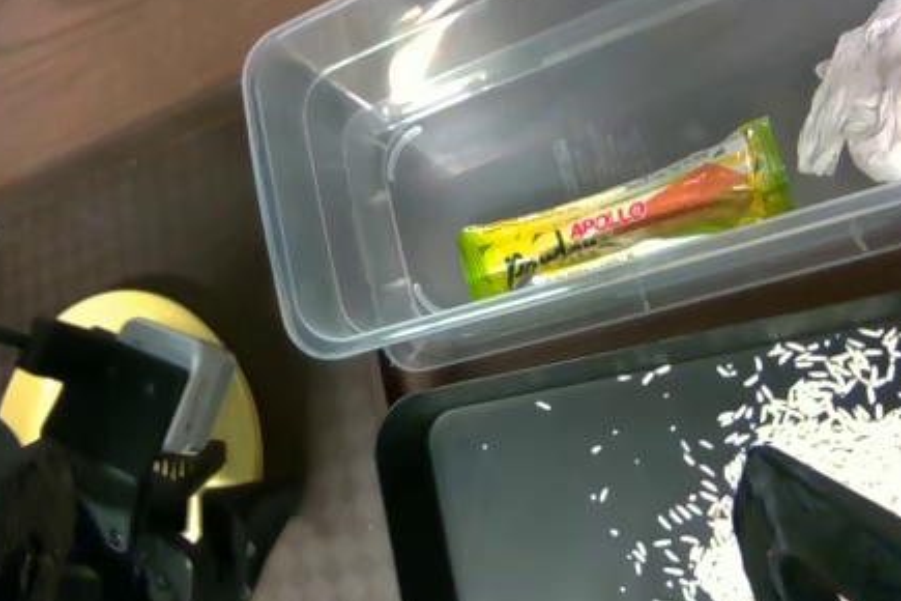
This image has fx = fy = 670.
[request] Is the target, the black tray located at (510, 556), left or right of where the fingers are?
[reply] right
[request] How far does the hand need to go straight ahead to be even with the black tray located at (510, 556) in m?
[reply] around 0.141m
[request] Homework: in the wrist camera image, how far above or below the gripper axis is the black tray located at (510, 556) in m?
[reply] 0.171m down
